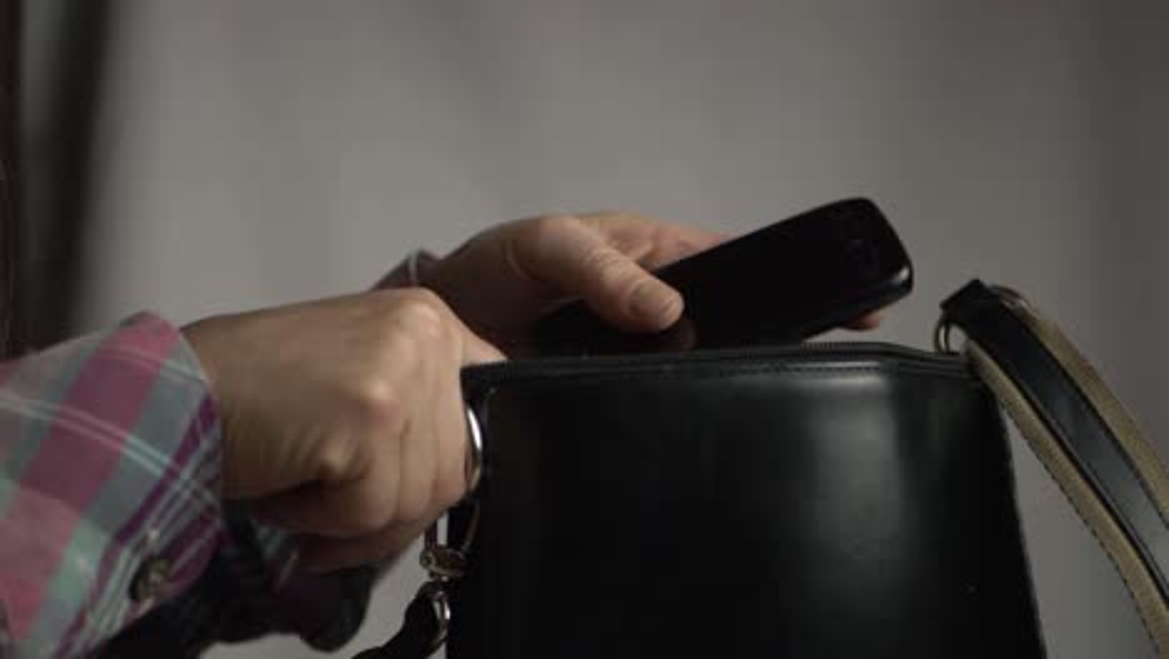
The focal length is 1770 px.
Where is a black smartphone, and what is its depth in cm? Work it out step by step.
Position in the image: (760, 285)
Opposite edges: (540, 350), (905, 250)
Apparent span = √((905 − 540)² + (350 − 250)²) = 378 px
Actual span ≈ 11.8 cm
Distance from the camera = focal length × actual span ÷ apparent span = 1770 × 11.8 ÷ 378 = 55.3 cm
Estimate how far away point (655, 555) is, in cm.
49.7
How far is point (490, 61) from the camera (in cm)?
81.6
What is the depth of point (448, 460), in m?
0.51
